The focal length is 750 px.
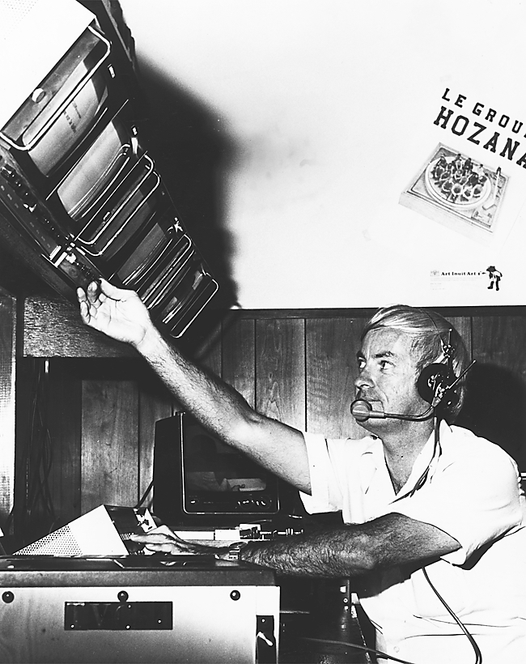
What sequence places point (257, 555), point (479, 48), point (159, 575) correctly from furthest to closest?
point (479, 48) > point (257, 555) > point (159, 575)

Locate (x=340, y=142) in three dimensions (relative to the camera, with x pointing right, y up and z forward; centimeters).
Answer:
(26, 64, 252)

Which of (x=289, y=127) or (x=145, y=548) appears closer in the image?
(x=145, y=548)

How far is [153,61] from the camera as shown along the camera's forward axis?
2412 millimetres

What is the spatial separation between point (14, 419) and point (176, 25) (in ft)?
4.22

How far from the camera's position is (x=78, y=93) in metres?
1.03

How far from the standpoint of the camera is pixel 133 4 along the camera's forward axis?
2.19 m

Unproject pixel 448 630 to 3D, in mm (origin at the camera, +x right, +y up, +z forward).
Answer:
(400, -642, 1622)

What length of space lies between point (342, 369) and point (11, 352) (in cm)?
115

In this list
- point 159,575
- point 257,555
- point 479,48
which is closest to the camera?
point 159,575

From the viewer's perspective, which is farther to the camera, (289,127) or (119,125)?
(289,127)

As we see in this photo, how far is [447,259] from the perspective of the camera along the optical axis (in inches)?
103

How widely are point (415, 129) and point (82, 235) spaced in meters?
1.46

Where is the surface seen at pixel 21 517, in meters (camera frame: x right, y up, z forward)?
(-0.64, -0.49, 2.00)

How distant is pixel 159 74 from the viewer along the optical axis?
2443 mm

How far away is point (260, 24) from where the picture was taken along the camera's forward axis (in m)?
2.39

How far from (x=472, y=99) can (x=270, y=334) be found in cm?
104

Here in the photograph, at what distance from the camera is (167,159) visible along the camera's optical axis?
2.55 m

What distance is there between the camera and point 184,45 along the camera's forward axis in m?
2.37

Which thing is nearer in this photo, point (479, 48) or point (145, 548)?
point (145, 548)

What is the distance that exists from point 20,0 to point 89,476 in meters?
1.91

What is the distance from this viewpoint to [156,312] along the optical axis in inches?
87.6

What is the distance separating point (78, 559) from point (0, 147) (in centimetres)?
64
